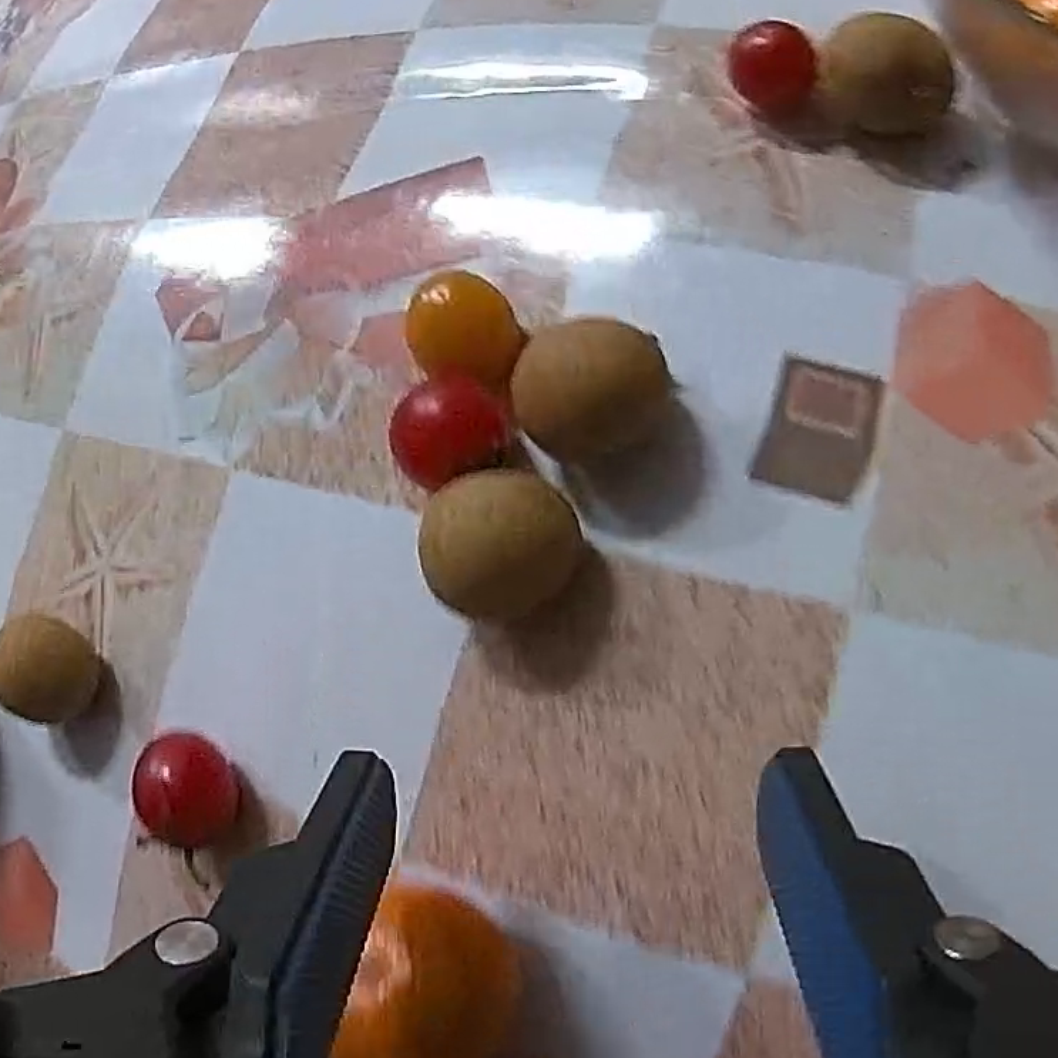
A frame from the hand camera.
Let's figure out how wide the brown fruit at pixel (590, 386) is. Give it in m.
0.027
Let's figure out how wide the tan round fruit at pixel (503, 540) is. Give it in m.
0.026
